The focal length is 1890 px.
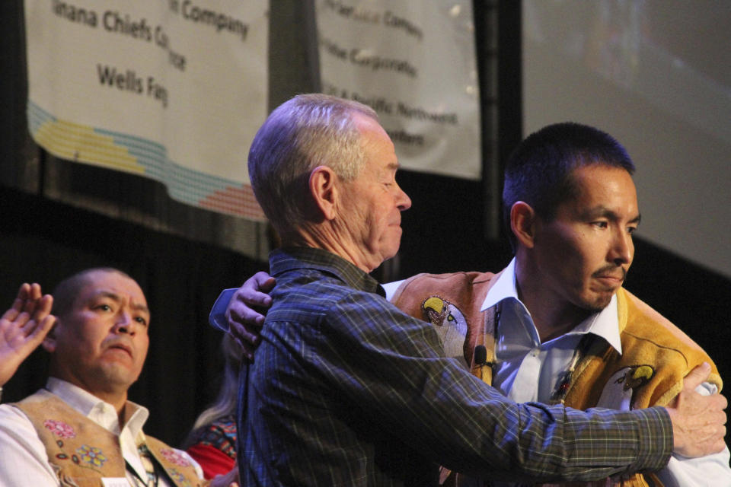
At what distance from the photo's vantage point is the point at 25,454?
5.43m

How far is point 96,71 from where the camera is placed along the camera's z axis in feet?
20.9

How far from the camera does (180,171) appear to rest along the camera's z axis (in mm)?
7113

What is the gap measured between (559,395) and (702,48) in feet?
20.6

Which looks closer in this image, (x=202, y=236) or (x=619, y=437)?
(x=619, y=437)

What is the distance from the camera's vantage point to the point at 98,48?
639cm

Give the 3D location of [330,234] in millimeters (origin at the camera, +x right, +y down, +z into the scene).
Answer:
(-68, -17, 3609)

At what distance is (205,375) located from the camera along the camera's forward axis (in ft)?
26.8

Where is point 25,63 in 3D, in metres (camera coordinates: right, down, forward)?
(-1.22, -0.65, 6.78)

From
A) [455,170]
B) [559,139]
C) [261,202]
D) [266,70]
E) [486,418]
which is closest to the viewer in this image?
[486,418]

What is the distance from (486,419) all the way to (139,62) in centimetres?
374

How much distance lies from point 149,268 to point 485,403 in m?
4.61

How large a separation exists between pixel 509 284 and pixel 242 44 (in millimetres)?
3527

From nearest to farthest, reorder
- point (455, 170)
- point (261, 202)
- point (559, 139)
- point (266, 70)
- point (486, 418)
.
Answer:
point (486, 418) → point (261, 202) → point (559, 139) → point (266, 70) → point (455, 170)

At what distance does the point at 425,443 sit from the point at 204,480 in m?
3.54

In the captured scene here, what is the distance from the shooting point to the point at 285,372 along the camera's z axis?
326cm

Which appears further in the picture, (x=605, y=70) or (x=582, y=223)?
(x=605, y=70)

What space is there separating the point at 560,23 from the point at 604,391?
6574 mm

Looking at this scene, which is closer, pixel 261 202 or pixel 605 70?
pixel 261 202

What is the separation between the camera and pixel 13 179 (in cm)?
662

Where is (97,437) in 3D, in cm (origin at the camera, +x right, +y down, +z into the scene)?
(-85, 62, 598)

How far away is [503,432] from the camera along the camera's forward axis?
3127mm

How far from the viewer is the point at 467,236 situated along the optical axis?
34.2 ft
